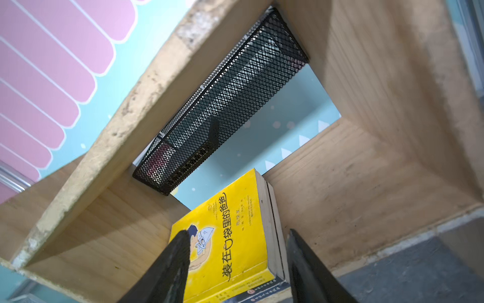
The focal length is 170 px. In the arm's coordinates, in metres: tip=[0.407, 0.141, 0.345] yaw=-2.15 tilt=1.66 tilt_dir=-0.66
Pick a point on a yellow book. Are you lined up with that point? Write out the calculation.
Yellow book: at (229, 227)
Where the gripper would land, going straight down: below the picture
Error right in the picture ~ -0.071 m
Error up in the picture ~ 0.105 m
Picture right, in the arm's axes = (cos(yaw), sin(yaw)) = (cos(-2.15), sin(-2.15)) = (-0.547, -0.837)
Picture up, in the arm's axes = (-sin(yaw), cos(yaw)) = (0.837, -0.547)
Move = error right * picture right + error up * picture up = -0.071 * (-0.547, -0.837) + 0.105 * (0.837, -0.547) = (0.127, 0.002) m
New position = tip + move = (0.407, 0.141) + (0.127, 0.002) = (0.534, 0.143) m
Length of the move = sqrt(0.127**2 + 0.002**2) = 0.127 m
Lined up (within 0.02 m)? 0.127 >= 0.02, so no
